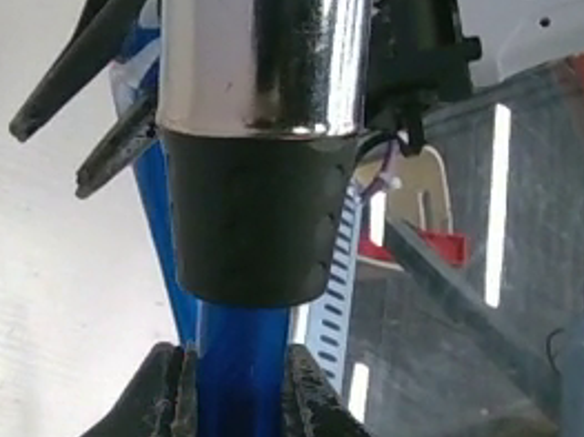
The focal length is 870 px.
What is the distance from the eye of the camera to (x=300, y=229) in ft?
0.377

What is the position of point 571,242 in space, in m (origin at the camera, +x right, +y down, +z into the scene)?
(0.266, 0.024, 0.846)

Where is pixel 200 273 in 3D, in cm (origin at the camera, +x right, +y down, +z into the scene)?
(-1.2, 0.8, 11.8)

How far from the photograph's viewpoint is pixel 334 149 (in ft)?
0.370

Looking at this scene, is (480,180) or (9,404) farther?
(480,180)

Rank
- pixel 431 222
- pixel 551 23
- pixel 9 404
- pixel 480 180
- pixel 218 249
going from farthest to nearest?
1. pixel 480 180
2. pixel 431 222
3. pixel 551 23
4. pixel 9 404
5. pixel 218 249

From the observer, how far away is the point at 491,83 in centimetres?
48.3

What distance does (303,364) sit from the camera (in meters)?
0.128

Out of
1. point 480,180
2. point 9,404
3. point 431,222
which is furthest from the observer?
point 480,180

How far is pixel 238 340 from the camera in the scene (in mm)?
119

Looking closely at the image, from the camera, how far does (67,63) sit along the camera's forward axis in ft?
0.594

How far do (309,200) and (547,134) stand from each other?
30.72 inches

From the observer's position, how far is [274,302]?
4.61 inches

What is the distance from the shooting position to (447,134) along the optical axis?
2.391ft

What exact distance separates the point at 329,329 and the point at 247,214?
1.559 ft

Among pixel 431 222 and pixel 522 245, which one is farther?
pixel 522 245

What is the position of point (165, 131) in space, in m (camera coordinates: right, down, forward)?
(-0.017, -0.011, 0.116)

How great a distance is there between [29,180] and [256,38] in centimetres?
35.8

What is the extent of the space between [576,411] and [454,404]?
18.8cm

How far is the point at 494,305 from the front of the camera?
2.397 ft

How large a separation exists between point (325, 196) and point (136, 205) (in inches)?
14.99

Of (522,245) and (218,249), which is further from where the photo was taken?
(522,245)

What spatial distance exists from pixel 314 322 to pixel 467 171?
0.786 ft
